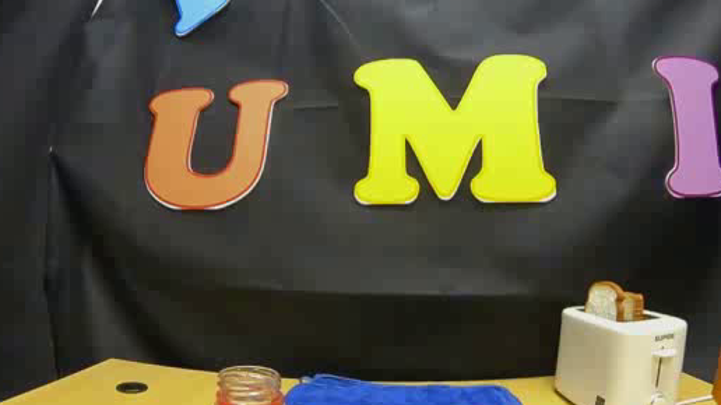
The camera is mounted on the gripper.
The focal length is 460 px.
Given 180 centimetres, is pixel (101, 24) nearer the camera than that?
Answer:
Yes.
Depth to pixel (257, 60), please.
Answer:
81.3 centimetres.
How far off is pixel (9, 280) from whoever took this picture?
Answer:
65.9 centimetres.
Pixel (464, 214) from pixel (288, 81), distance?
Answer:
41.5 centimetres.
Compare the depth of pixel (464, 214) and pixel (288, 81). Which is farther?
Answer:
Pixel (288, 81).
